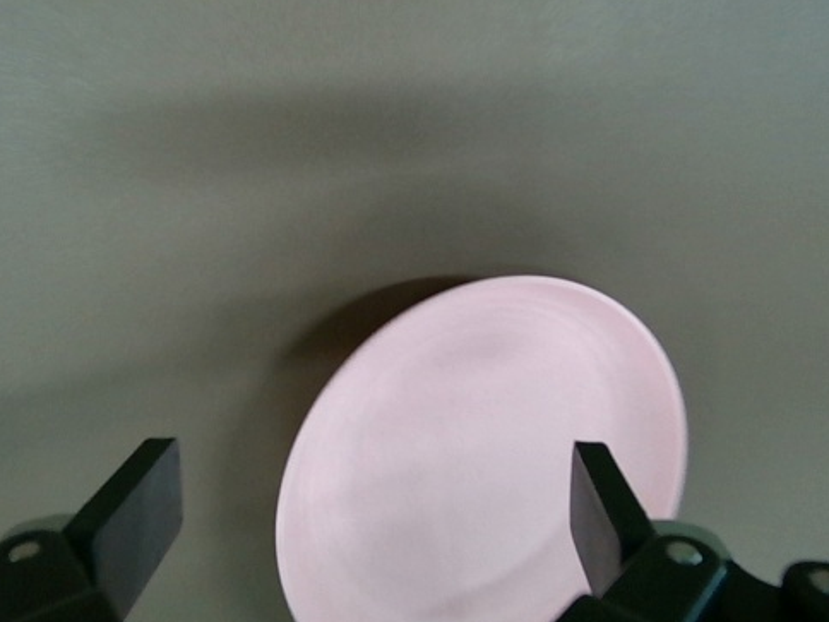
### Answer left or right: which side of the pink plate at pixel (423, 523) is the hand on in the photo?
left

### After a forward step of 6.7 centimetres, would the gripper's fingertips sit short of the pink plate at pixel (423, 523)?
yes

